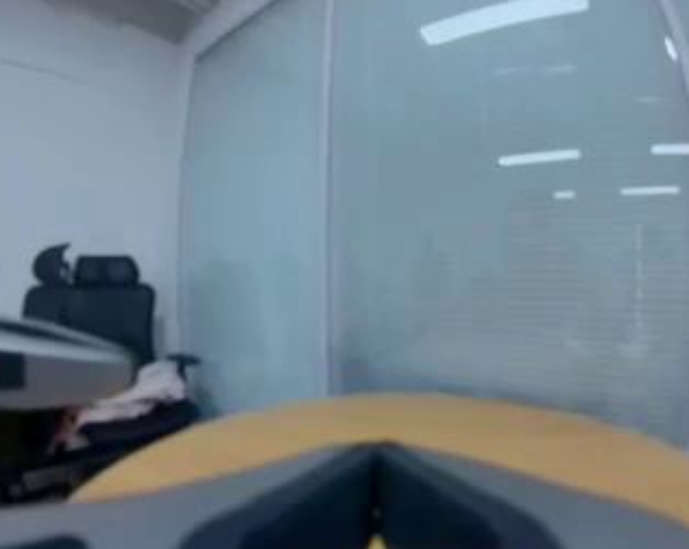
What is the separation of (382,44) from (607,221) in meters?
0.904

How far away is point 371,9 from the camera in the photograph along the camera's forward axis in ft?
3.336

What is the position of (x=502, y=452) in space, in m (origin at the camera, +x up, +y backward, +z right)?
(-0.327, -0.510, 0.285)

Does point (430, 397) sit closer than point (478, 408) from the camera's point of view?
No

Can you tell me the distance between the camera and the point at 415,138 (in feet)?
3.039

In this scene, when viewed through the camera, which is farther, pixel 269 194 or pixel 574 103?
pixel 269 194

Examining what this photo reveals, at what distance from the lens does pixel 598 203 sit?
633 millimetres

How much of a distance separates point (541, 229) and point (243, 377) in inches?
52.12

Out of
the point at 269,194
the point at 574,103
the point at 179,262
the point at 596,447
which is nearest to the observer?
the point at 596,447

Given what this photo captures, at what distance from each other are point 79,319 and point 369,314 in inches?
57.92

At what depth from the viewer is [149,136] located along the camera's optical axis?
5.825ft

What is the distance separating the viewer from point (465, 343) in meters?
0.833

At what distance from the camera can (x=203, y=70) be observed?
1.695 m

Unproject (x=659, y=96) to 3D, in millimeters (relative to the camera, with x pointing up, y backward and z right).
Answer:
(438, -522, 740)

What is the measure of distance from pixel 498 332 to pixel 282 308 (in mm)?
800

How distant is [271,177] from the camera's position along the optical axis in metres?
1.307

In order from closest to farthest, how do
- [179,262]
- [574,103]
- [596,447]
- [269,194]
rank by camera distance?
[596,447] < [574,103] < [269,194] < [179,262]

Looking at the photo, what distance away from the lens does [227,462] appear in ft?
1.642

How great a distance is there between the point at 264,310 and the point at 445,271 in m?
0.776

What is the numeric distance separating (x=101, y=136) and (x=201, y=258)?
94.7 cm

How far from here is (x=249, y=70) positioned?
1.427 meters

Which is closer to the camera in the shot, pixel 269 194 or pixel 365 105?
pixel 365 105

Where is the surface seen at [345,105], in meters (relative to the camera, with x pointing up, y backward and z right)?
(0.594, -1.081, -0.003)
